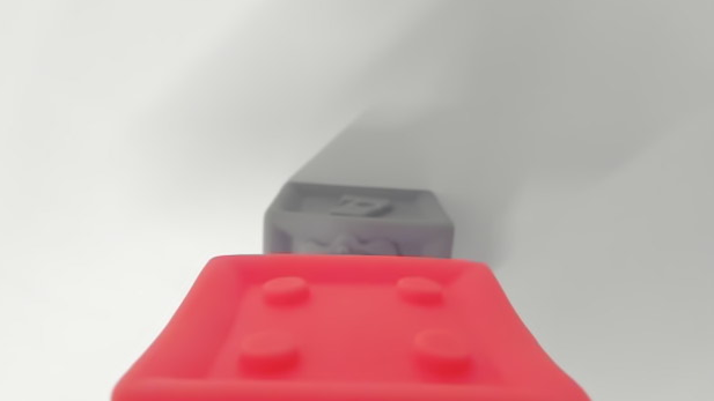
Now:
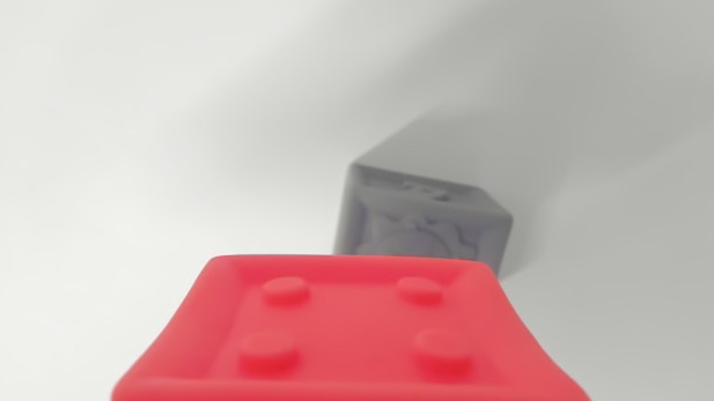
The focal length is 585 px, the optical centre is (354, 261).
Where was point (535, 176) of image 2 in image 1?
[490, 171]
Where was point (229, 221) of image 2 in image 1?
[165, 260]
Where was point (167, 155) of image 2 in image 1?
[86, 198]
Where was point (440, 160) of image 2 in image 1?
[383, 166]
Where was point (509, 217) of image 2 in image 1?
[451, 227]
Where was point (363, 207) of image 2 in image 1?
[286, 234]
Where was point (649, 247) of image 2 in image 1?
[629, 233]
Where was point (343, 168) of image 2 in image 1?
[275, 186]
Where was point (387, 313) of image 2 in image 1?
moved
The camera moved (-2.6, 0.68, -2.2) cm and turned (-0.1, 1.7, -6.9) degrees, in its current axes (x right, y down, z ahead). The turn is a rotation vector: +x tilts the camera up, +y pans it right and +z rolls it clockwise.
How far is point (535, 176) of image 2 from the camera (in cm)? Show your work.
Same point in image 1: (490, 171)
Lens distortion: small
Corrected for the turn = (490, 171) rotated by (0.1, -1.7, 6.9) degrees = (482, 186)
Parallax in x = 482 - 535 = -53 px
Pixels from centre = 482 - 354 = 128 px
Depth = (focal length * move right - pixels from centre * move ahead) / parallax = (585 * (-2.6) - 128 * (-2.2)) / (-53) = (-1521 - (-281.6)) / (-53) = -1239.4 / (-53) = 23.4 cm
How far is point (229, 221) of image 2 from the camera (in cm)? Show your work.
Same point in image 1: (165, 260)
Lens distortion: small
Corrected for the turn = (165, 260) rotated by (0.1, -1.7, 6.9) degrees = (147, 235)
Parallax in x = 147 - 229 = -82 px
Pixels from centre = 147 - 354 = -207 px
Depth = (focal length * move right - pixels from centre * move ahead) / parallax = (585 * (-2.6) - (-207) * (-2.2)) / (-82) = (-1521 - 455.4) / (-82) = -1976.4 / (-82) = 24.1 cm
